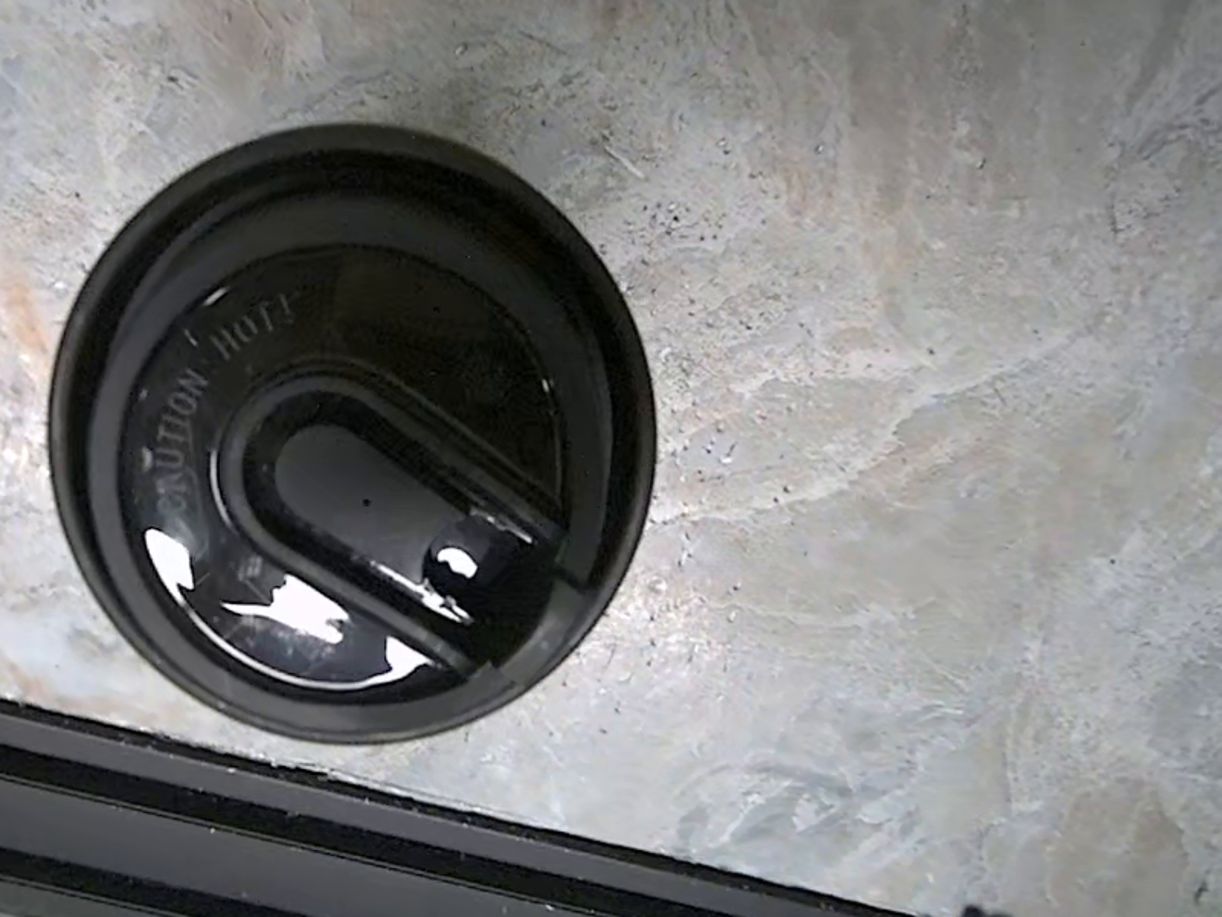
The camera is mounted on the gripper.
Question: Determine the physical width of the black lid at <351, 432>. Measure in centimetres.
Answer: About 8.9 centimetres across.

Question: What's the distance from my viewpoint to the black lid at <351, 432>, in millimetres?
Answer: Depth: 138 millimetres.

